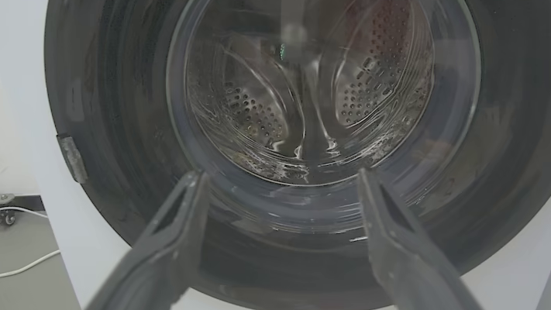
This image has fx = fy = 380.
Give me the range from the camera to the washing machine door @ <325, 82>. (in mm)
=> About 412 millimetres from the camera.
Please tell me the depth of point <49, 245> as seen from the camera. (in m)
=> The camera is 0.966 metres from point <49, 245>.
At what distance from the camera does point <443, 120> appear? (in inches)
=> Roughly 15.8 inches.
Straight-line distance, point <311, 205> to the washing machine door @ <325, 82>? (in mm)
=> Close to 147 millimetres.
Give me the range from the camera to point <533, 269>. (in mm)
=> Maybe 468 millimetres.
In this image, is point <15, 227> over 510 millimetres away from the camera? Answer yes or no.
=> yes
